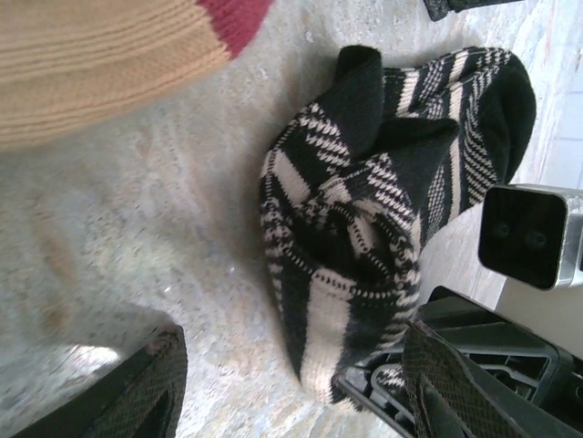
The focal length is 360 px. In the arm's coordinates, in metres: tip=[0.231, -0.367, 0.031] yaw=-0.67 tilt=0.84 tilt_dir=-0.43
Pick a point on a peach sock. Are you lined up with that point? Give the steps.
Peach sock: at (91, 64)
Spot straight below the gripper: (237, 311)
Offset right in the picture: about -0.037 m
Offset up in the picture: about 0.068 m
Picture right, in the arm's axes = (cos(yaw), sin(yaw)) = (cos(-0.67), sin(-0.67)) = (0.784, -0.621)
Picture up, in the arm's axes = (-sin(yaw), cos(yaw)) = (0.621, 0.784)
Move = offset right * picture right + offset up * picture up = -0.037 * (0.784, -0.621) + 0.068 * (0.621, 0.784) = (0.013, 0.076) m
Target = tip + move = (0.231, -0.367) + (0.013, 0.076) = (0.244, -0.291) m
Length of the move = sqrt(0.013^2 + 0.076^2) = 0.077 m
Lined up (within 0.02 m)? 0.077 >= 0.02, so no
